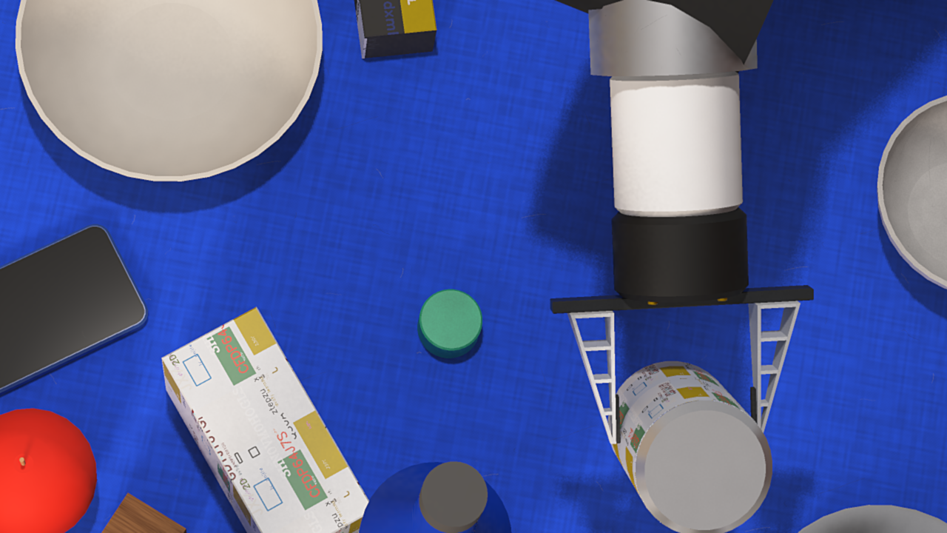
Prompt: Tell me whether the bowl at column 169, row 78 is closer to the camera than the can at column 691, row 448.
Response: No

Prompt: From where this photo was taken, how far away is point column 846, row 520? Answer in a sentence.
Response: In camera coordinates, point column 846, row 520 has a depth of 1.42 meters.

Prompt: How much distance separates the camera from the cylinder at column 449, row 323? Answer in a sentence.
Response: The camera is separated from the cylinder at column 449, row 323 by 1.42 meters.

